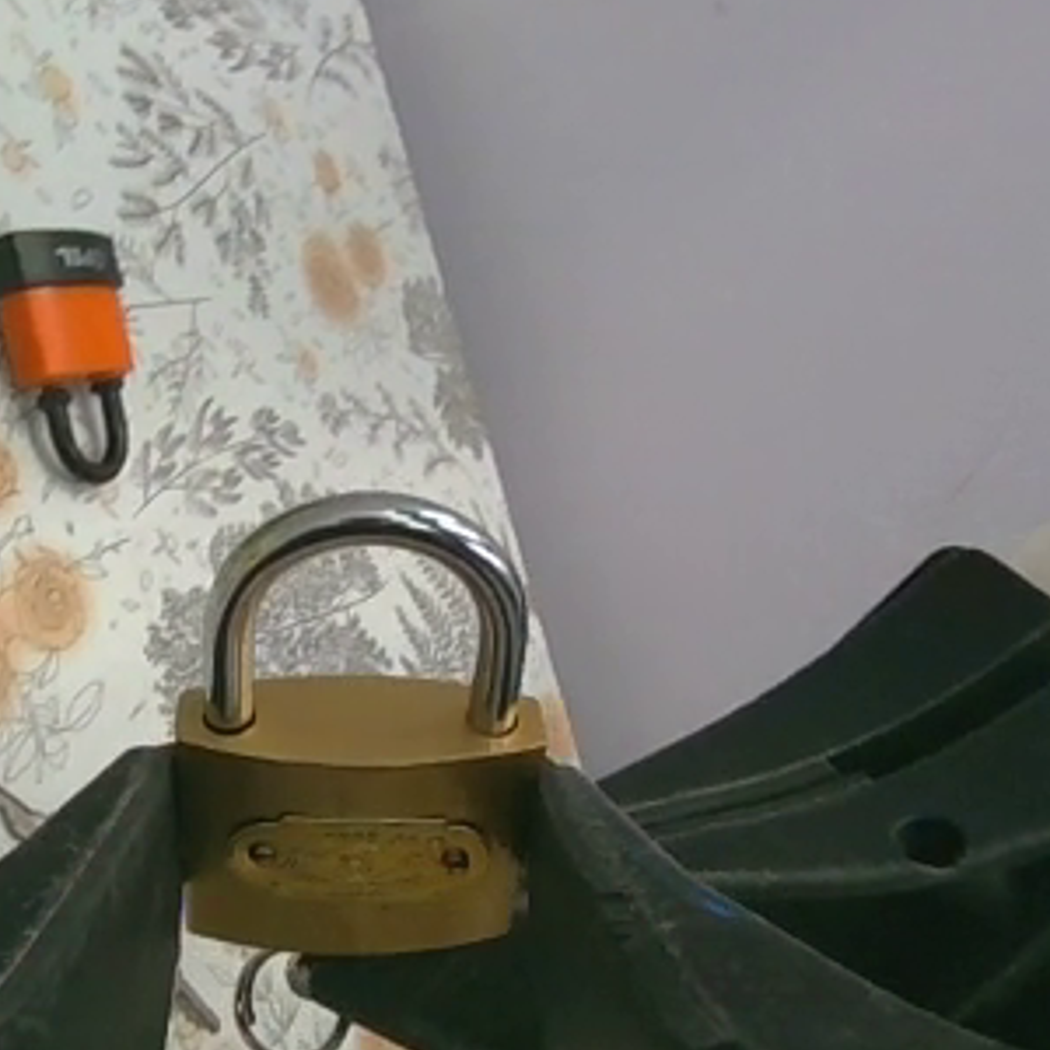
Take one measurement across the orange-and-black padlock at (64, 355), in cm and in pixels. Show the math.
Physical span ≈ 3.7 cm
Opposite edges: (7, 370), (126, 340)
Span in the image = sqrt((126 - 7)^2 + (370 - 340)^2) = 123 px
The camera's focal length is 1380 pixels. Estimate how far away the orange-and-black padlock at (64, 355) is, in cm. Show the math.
Distance = focal length * physical span / span in the image = 1380 * 3.7 / 123 = 41.5 cm
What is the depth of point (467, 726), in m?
0.138
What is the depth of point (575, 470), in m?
0.685
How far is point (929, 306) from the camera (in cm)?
60.3
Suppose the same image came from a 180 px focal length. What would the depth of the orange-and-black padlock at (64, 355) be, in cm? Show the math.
Distance = focal length * physical span / span in the image = 180 * 3.7 / 123 = 5.4 cm
